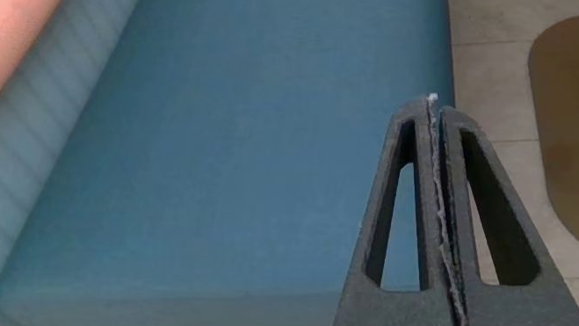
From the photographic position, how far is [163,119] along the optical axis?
0.79m

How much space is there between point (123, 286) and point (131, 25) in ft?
1.55

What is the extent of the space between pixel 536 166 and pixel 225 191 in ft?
2.29

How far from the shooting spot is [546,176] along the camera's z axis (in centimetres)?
107.5

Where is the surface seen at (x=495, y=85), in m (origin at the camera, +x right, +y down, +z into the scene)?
(0.468, -0.177, 1.245)

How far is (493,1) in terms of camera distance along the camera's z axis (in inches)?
55.82

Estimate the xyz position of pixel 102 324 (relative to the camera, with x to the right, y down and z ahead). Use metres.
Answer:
(-0.216, 0.190, 0.721)

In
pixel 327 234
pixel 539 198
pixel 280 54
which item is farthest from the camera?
pixel 539 198

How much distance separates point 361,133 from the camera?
2.292ft

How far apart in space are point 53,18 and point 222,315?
1.527 feet

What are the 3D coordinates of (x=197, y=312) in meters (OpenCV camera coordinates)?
(-0.099, 0.164, 0.660)

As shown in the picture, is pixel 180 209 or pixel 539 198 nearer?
pixel 180 209

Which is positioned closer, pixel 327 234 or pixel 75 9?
pixel 327 234

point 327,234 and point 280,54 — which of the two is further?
point 280,54

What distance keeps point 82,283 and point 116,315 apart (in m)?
0.05

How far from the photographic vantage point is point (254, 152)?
716 mm

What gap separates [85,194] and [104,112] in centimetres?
14.0

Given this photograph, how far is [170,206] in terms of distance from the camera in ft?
2.29

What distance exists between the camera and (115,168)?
2.492 ft

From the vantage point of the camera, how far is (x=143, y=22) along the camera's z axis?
3.134 ft

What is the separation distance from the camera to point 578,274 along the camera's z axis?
0.96 meters

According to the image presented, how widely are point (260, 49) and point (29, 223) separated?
370mm

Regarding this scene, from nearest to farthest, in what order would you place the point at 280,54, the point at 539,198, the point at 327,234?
the point at 327,234 → the point at 280,54 → the point at 539,198
